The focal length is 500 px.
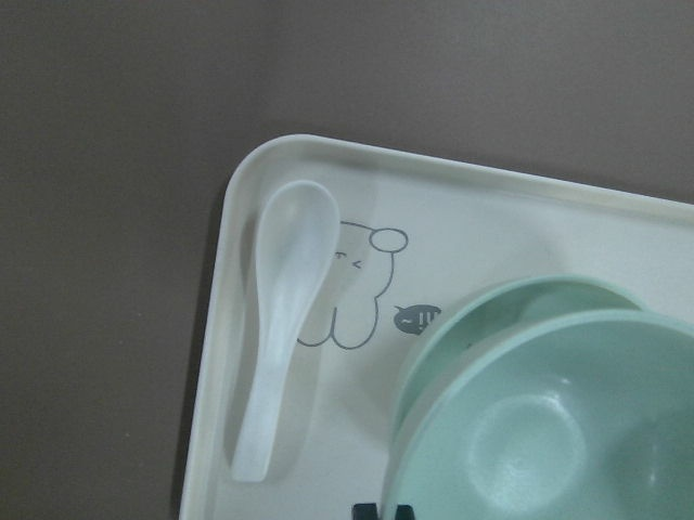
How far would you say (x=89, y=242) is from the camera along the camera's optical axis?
22.7cm

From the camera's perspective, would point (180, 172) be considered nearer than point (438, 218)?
Yes

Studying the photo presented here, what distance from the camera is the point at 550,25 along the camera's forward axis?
24.9 cm

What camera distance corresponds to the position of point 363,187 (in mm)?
242

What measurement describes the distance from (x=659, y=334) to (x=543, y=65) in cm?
14.0

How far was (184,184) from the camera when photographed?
230 mm

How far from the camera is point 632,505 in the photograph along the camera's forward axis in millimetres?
211

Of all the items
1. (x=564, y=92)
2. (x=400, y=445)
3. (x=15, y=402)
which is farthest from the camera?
(x=564, y=92)

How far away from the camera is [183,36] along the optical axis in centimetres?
22.4

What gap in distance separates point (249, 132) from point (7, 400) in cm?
16.5

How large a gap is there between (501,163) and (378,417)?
0.143m

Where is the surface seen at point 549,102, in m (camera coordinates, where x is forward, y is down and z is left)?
(0.253, -0.081, -0.101)

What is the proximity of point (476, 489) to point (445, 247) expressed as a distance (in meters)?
0.111

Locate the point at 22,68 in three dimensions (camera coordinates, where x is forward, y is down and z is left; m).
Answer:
(0.215, -0.083, 0.139)

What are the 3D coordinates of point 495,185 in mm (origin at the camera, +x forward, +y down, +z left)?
(251, -38, -73)

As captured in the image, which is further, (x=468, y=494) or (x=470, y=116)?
(x=470, y=116)

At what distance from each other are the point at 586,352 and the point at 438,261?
79mm

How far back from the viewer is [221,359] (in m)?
0.238

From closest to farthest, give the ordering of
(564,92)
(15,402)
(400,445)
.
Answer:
(400,445)
(15,402)
(564,92)

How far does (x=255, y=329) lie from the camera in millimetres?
238

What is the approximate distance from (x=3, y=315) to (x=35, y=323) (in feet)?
0.044

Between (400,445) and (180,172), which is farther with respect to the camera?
(180,172)

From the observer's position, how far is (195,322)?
0.238m
